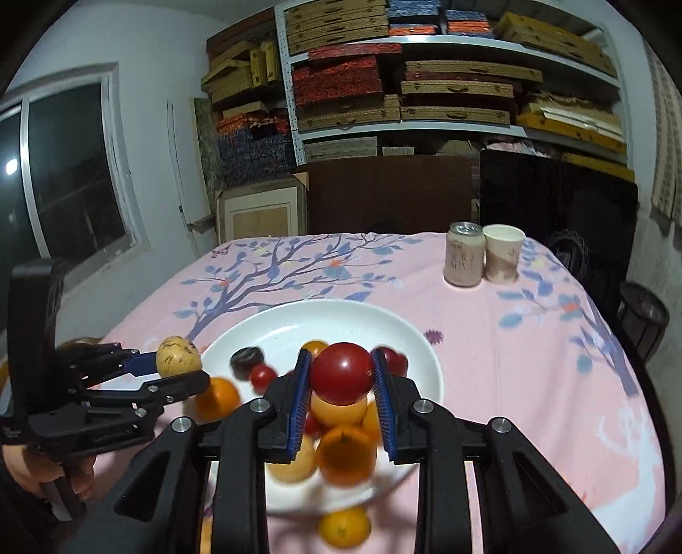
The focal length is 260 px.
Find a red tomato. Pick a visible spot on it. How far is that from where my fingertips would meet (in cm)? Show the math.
Where the fingertips would meet: pixel (344, 362), depth ≈ 12.9 cm
Red tomato: pixel (342, 372), depth ≈ 10.6 cm
Forward = object depth - fingertip depth = 10.6 - 12.9 = -2.3 cm
Right of the fingertips ≈ -0.1 cm
Down from the fingertips ≈ -0.2 cm
Distance = √(forward² + right² + down²) = √((-2.3)² + (-0.1)² + (-0.2)²) = 2.3 cm
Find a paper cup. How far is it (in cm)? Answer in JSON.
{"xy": [503, 239], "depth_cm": 33.6}
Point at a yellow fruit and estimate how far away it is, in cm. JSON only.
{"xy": [304, 466], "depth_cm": 16.0}
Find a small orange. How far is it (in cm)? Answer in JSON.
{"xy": [218, 401], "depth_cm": 20.5}
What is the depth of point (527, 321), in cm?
29.0
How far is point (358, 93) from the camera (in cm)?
93.6
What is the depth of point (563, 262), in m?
0.937
